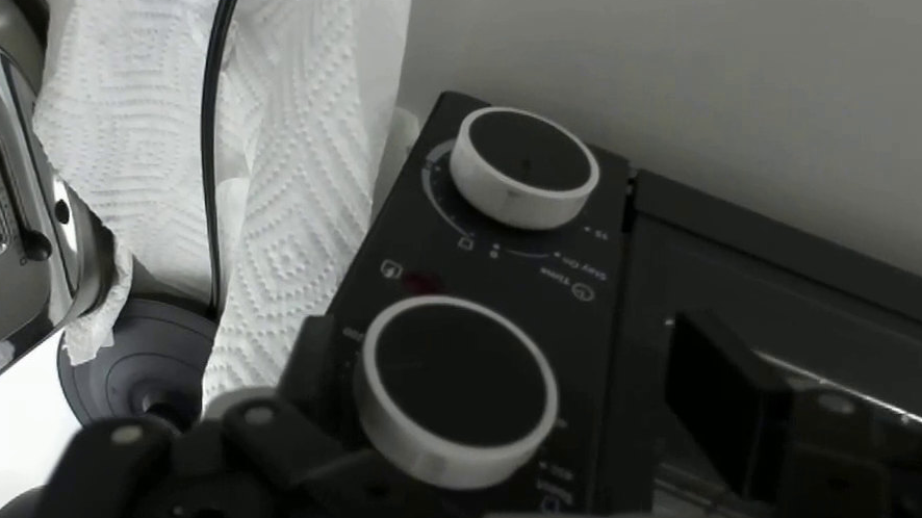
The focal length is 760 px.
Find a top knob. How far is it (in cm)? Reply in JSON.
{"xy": [522, 163], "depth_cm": 21.5}
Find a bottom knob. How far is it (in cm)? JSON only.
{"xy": [454, 374], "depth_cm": 15.8}
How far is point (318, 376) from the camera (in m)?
0.134
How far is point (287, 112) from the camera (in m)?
0.245
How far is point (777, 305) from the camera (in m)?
0.233
